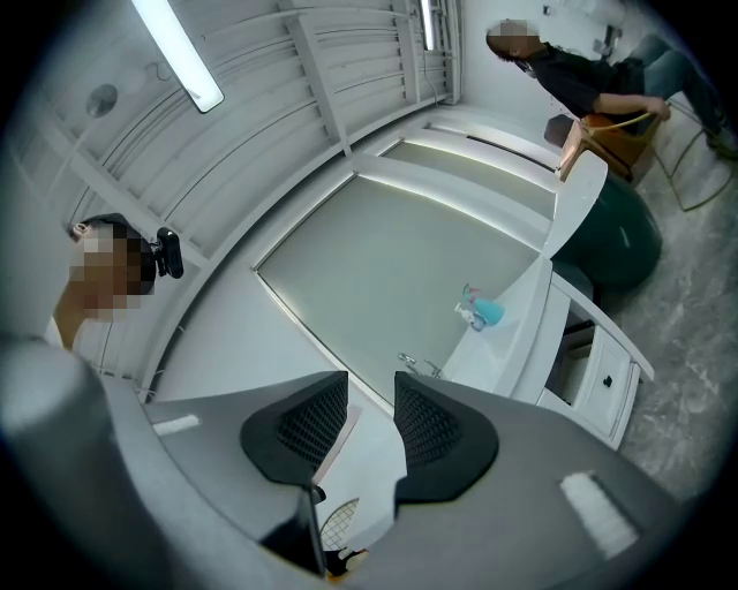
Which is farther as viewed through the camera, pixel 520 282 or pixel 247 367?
pixel 247 367

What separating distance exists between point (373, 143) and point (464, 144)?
43.67 inches

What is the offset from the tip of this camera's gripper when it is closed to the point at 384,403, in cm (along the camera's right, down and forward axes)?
(8.7, 56.0, 74.4)

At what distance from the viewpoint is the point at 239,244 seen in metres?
1.428

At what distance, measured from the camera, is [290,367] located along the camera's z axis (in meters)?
0.920

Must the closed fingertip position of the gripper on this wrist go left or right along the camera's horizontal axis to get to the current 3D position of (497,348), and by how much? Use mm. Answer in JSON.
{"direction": "right", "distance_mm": 551}

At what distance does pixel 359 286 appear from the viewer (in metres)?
1.217

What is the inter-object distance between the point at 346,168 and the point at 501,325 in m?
2.000

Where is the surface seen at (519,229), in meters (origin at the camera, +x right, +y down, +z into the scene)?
(1.179, -0.491, 1.075)

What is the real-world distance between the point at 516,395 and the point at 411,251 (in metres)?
1.105

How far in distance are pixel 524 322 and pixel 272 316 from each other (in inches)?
50.17

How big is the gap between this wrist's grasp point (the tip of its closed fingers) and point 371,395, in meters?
0.930

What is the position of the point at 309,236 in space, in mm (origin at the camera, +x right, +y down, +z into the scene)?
(-550, -504, 1494)

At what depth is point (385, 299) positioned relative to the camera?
1149mm

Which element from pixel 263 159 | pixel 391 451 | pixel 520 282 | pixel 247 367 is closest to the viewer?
pixel 520 282

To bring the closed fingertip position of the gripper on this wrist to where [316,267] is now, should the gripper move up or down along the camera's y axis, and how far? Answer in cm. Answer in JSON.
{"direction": "up", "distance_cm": 24.5}

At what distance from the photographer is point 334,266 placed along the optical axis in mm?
1316

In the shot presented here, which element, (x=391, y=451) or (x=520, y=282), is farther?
(x=391, y=451)

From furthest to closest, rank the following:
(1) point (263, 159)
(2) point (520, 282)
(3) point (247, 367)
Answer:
(1) point (263, 159)
(3) point (247, 367)
(2) point (520, 282)

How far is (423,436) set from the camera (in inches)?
2.72

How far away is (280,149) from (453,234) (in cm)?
176.1

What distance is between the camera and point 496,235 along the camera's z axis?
119.9 centimetres

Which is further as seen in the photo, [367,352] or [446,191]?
[446,191]

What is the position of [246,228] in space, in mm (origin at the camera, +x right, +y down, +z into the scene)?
(-1113, -570, 1317)

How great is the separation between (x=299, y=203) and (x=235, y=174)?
2.099 ft

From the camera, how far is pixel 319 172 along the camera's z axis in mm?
1637

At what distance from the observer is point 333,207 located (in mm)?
1597
